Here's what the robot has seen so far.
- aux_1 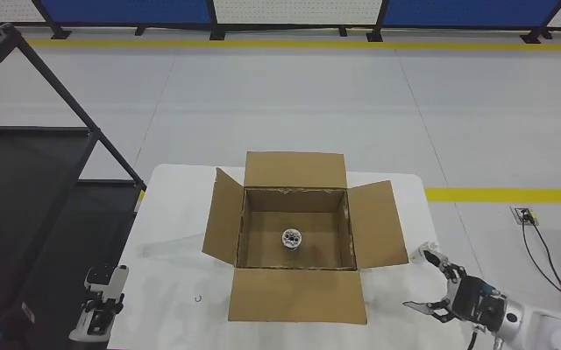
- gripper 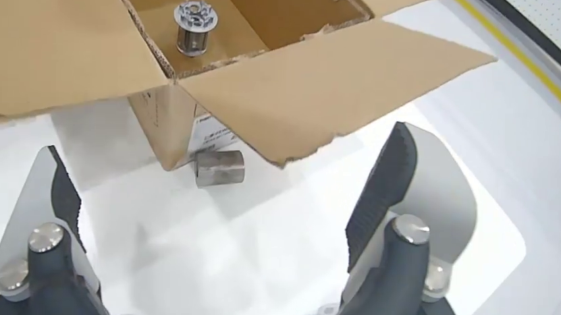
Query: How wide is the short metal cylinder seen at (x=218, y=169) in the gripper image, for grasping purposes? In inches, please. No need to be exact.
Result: 2 in.
